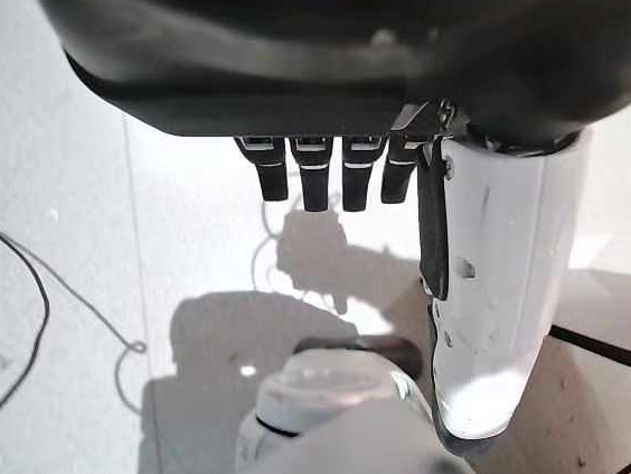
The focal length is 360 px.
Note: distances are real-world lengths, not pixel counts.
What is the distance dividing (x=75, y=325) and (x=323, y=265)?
1.082ft

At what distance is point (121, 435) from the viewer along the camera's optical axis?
0.481 meters

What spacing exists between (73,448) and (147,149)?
0.395 meters

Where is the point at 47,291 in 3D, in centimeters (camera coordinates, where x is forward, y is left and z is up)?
(49.6, 34.6, -7.1)

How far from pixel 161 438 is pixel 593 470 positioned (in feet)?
1.911

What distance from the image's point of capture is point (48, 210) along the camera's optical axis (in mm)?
506

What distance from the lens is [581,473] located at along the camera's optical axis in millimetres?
483

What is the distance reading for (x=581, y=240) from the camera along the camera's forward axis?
0.528 m

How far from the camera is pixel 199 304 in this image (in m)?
0.500

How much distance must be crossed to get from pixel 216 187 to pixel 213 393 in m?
0.275

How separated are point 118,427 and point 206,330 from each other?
0.521ft

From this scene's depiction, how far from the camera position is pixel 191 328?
496 mm

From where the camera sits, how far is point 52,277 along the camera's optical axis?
0.498m

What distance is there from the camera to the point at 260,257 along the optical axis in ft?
1.675

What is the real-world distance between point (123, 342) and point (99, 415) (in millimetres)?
93

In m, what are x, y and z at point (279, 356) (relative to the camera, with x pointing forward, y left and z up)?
(0.495, 0.048, -0.160)

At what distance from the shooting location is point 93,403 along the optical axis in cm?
48.4

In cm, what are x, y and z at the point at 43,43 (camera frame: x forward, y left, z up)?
(52.8, 37.7, 26.9)
